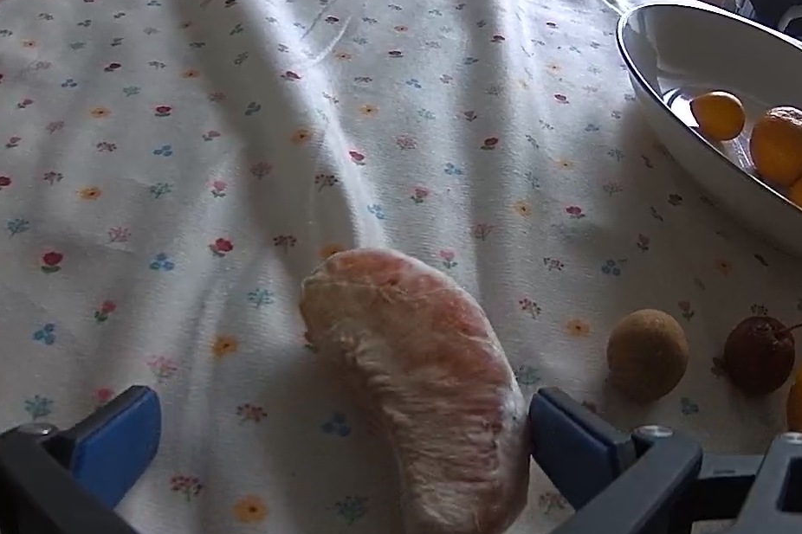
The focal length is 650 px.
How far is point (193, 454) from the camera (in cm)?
15.1
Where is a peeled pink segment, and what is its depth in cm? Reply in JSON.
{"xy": [427, 362], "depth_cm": 14.3}
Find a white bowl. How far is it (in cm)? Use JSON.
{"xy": [682, 54], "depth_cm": 31.0}
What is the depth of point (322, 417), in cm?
16.3
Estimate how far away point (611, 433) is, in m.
0.106
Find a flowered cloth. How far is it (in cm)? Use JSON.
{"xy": [100, 194], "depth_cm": 21.1}
